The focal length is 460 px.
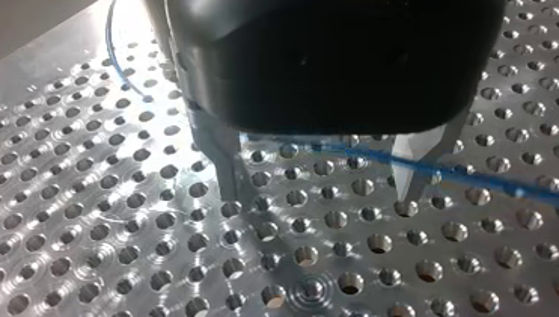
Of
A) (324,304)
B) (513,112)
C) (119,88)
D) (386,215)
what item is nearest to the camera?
(324,304)

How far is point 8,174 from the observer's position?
0.230 metres

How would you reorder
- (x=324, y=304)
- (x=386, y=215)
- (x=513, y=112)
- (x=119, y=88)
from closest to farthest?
1. (x=324, y=304)
2. (x=386, y=215)
3. (x=513, y=112)
4. (x=119, y=88)

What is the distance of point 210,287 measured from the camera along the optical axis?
172 millimetres

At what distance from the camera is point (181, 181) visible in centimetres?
21.0

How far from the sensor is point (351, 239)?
177mm

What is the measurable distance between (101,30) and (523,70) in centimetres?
25.5

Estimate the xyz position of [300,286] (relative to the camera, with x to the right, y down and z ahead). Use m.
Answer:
(0.008, 0.047, 0.167)

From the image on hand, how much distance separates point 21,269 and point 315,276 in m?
0.122

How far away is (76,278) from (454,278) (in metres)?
0.145

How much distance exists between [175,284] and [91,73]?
0.161 m

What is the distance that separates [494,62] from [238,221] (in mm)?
152

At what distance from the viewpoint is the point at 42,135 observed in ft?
0.811

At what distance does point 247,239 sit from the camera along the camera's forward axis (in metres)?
0.184

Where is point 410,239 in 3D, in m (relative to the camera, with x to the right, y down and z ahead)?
(0.051, 0.031, 0.177)

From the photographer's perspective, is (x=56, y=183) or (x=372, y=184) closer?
(x=372, y=184)

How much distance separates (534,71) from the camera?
0.225 meters

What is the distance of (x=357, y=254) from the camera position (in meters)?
0.172

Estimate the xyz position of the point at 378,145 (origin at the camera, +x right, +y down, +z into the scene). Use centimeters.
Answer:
(4.5, -0.6, 20.7)

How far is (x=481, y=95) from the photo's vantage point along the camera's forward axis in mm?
218

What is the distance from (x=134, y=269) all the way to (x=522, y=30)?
227 millimetres

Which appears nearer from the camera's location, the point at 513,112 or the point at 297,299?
the point at 297,299

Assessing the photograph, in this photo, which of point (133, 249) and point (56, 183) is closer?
point (133, 249)
